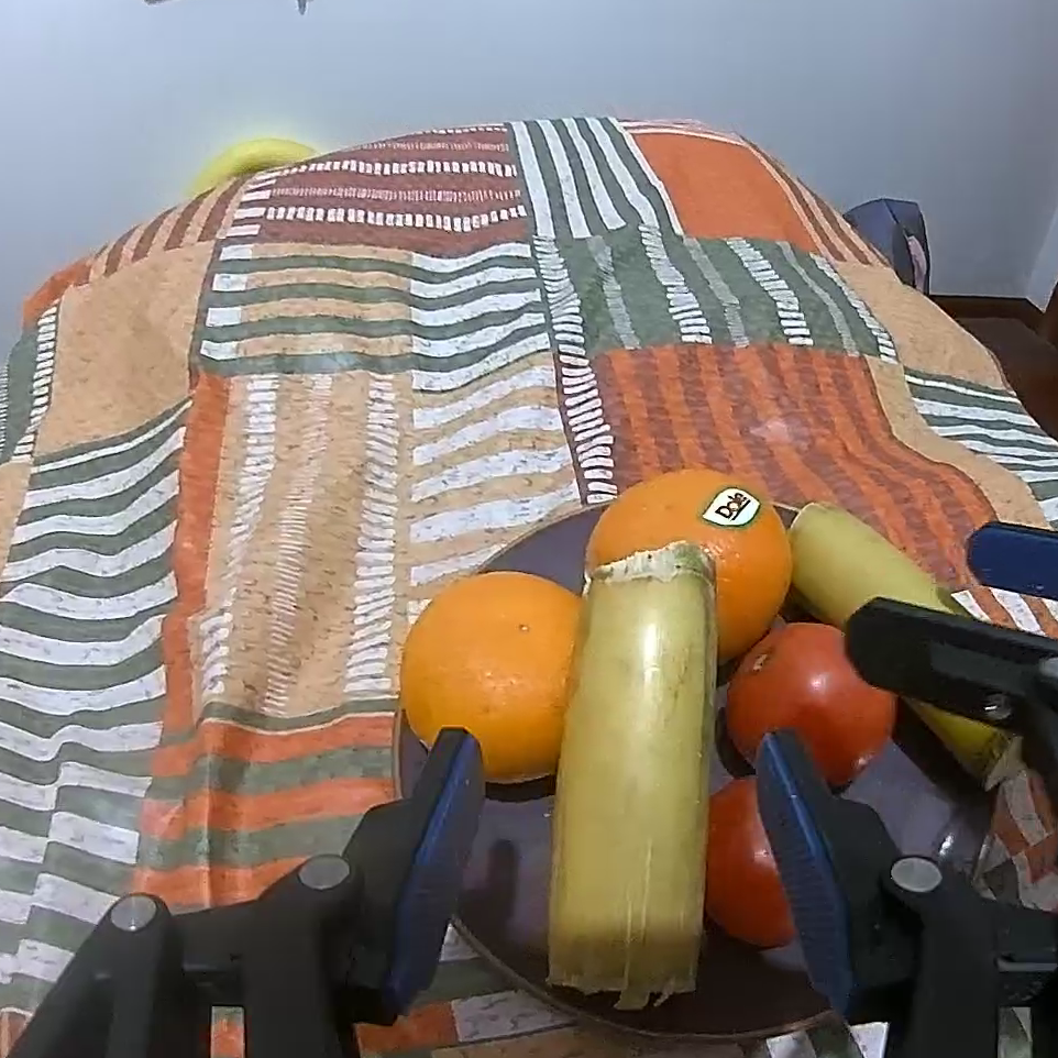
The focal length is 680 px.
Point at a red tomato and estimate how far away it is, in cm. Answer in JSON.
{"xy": [795, 679], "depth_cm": 17.8}
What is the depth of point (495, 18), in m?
0.82
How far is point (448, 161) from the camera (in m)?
0.42
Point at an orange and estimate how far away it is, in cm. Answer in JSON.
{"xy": [691, 505], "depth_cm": 20.1}
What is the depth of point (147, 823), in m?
0.17
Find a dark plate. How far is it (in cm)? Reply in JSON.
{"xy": [746, 991], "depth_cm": 15.3}
